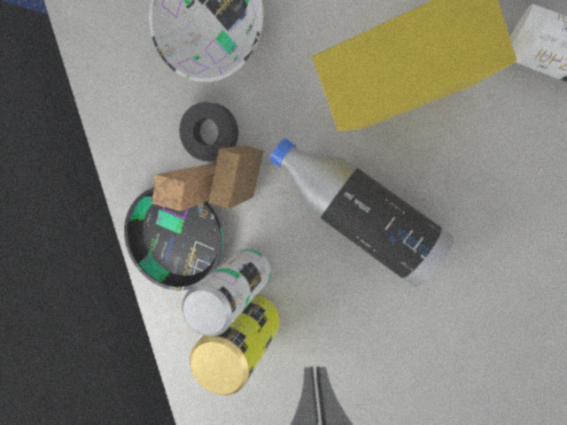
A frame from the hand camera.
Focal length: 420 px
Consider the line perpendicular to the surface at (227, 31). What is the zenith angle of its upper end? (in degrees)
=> ~0°
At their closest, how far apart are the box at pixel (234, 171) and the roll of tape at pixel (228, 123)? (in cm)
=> ~1.1 cm
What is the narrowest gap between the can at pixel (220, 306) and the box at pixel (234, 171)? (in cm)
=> ~6.5 cm
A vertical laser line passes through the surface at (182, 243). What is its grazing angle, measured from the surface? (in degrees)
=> ~90°
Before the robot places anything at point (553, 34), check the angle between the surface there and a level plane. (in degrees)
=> ~4°
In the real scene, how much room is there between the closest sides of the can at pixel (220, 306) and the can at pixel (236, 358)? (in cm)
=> ~0.7 cm
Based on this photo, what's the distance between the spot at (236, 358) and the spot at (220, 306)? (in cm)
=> ~6.1 cm
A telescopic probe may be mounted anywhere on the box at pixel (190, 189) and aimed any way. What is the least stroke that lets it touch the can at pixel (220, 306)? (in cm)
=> ~7.3 cm
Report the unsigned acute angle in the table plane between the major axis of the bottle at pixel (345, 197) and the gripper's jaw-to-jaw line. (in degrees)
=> ~35°
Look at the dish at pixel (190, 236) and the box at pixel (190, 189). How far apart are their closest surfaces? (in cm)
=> ~0.5 cm
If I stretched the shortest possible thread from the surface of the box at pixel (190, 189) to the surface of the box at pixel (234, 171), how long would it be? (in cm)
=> ~1.0 cm
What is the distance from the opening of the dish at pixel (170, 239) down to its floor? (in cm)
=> ~2.3 cm
